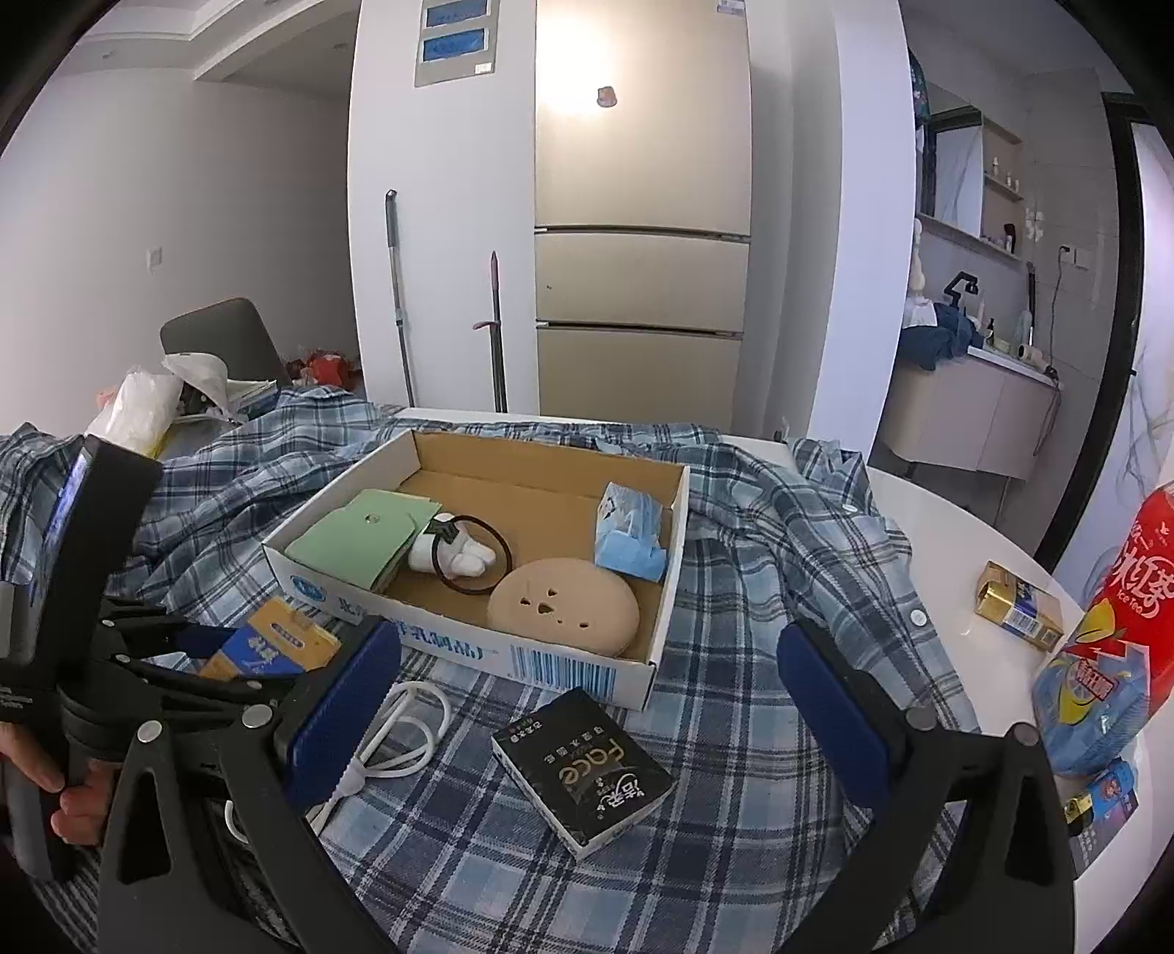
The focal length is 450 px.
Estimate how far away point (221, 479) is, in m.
0.34
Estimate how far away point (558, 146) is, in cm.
85.2
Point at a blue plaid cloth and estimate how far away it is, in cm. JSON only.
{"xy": [446, 853], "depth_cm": 13.3}
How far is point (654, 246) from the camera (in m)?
0.96
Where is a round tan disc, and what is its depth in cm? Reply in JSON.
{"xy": [560, 601], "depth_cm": 24.2}
